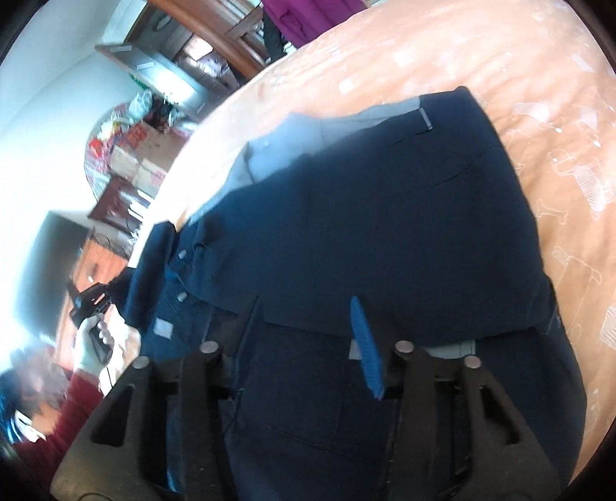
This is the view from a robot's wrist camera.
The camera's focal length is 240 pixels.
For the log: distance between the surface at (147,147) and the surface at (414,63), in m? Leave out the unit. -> 1.942
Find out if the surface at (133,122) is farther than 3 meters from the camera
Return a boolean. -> false
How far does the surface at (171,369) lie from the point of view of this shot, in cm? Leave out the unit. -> 7.3
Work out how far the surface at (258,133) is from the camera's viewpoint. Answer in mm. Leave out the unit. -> 435
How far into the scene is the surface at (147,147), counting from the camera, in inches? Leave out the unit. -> 57.3
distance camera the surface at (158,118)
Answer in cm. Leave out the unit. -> 168.3
